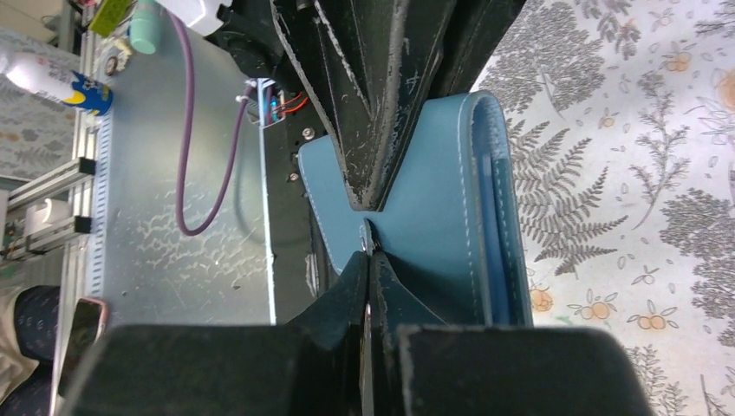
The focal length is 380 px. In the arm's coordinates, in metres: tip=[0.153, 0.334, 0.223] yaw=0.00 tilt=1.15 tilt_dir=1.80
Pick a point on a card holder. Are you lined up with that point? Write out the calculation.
Card holder: pixel (438, 208)
Spot straight below the gripper: (479, 279)
Error right in the picture: about 0.037 m (measured parallel to the ground, though from here the point appears left of the landing spot)
Error up in the picture: about 0.011 m
Picture right, in the arm's axes = (cos(yaw), sin(yaw)) = (cos(0.00), sin(0.00)) = (1.000, 0.000)
Picture up, in the arm's axes = (-sin(yaw), cos(yaw)) = (0.000, 1.000)
Move = error right * picture right + error up * picture up = 0.037 * (1.000, 0.000) + 0.011 * (0.000, 1.000) = (0.037, 0.011) m
New position = tip + move = (0.153, 0.334) + (0.037, 0.011) = (0.190, 0.345) m
Length of the move = sqrt(0.037^2 + 0.011^2) = 0.039 m
Lined up (within 0.02 m)? 0.039 >= 0.02, so no
